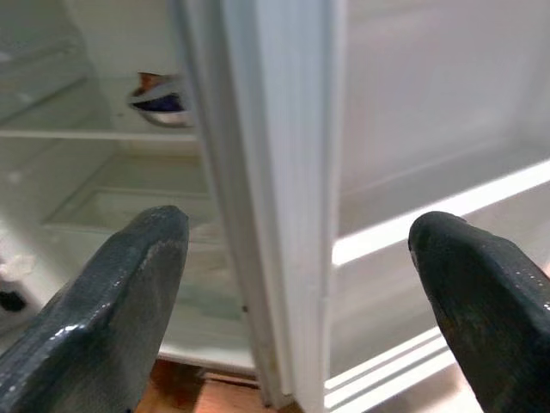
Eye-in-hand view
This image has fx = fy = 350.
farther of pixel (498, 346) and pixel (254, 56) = pixel (254, 56)
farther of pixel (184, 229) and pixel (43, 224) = pixel (43, 224)
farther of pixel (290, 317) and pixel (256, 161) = pixel (290, 317)
